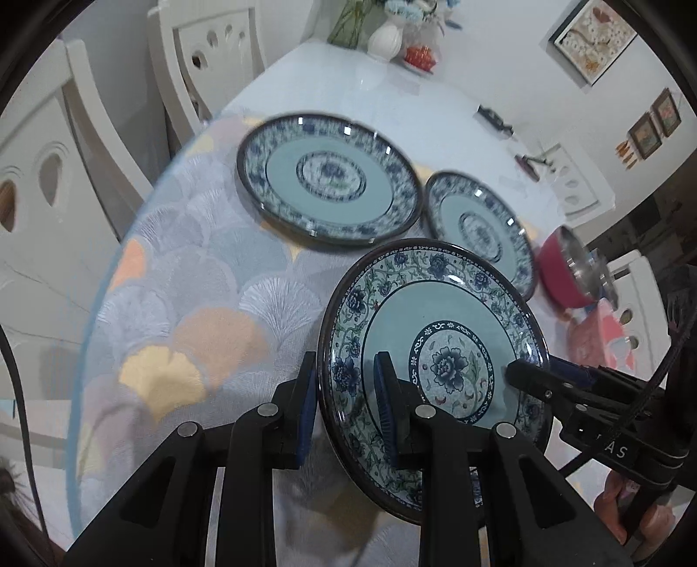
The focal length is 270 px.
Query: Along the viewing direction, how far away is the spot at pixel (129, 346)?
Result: The spot at pixel (129, 346) sits about 4.8 inches away.
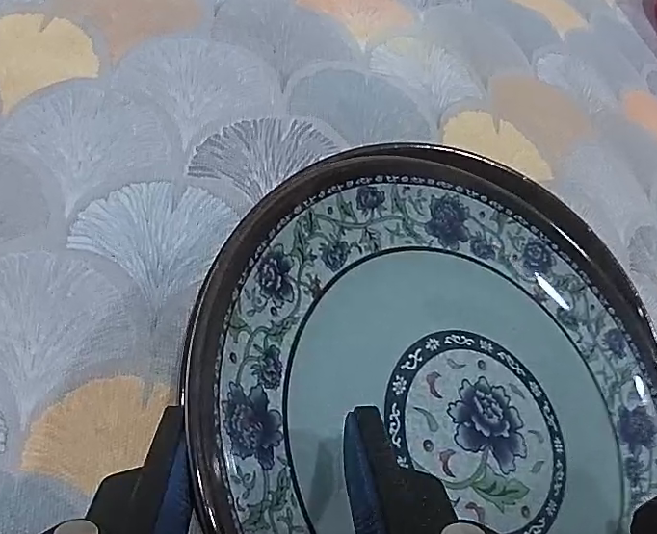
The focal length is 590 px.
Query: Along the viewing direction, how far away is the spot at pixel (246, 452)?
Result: The spot at pixel (246, 452) sits about 4.4 inches away.
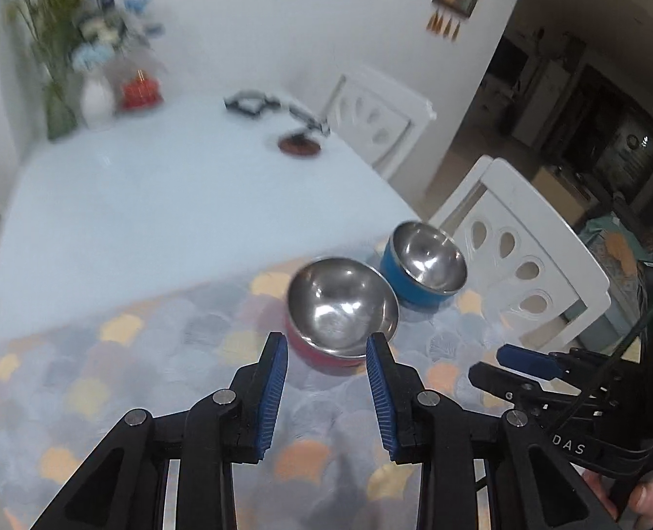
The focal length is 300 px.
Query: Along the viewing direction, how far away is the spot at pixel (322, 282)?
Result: The spot at pixel (322, 282) sits about 13.0 inches away.
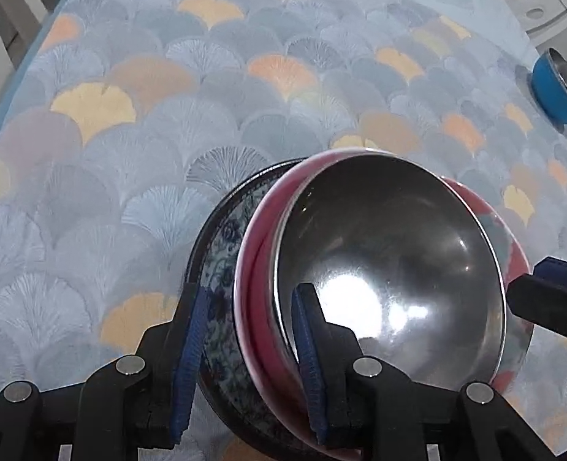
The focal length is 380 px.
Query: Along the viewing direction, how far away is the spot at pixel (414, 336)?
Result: The spot at pixel (414, 336) sits about 6.4 inches away.
